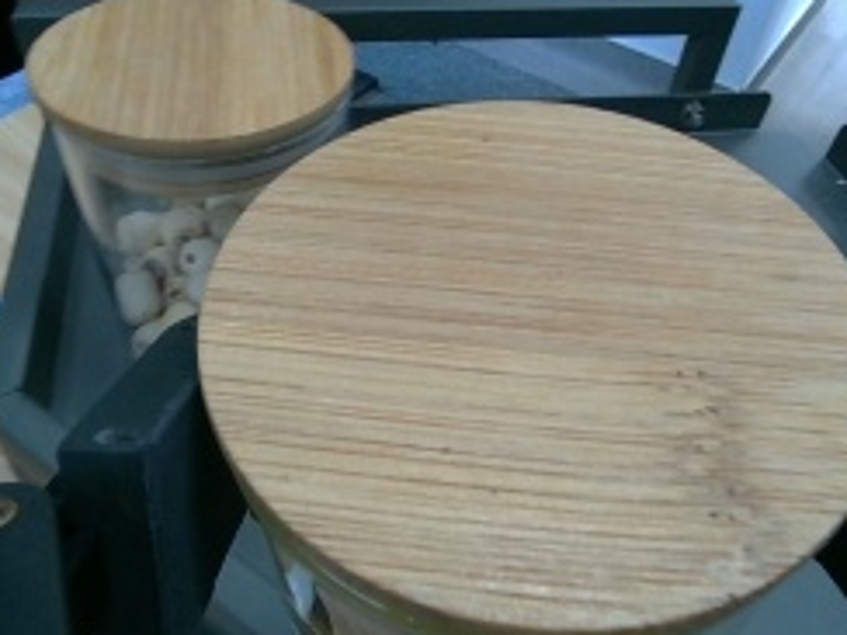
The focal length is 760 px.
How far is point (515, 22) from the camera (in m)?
0.264
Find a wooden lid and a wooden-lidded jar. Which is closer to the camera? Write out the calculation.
Wooden lid: at (546, 352), depth ≈ 6.1 cm
Wooden-lidded jar: at (189, 78), depth ≈ 15.3 cm
Depths: 6.1 < 15.3
Closer: wooden lid
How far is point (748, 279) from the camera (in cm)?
6.7
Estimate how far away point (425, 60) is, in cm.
174.6
